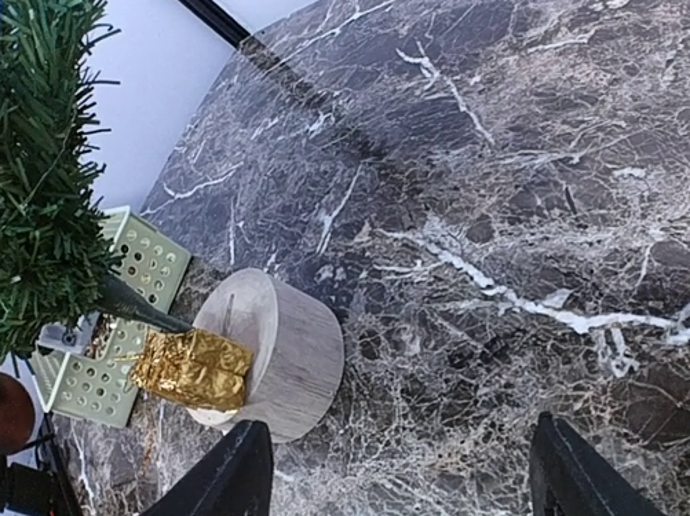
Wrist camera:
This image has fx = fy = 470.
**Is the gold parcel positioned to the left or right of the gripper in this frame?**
left

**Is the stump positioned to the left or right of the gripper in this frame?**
left

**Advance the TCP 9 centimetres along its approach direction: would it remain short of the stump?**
yes

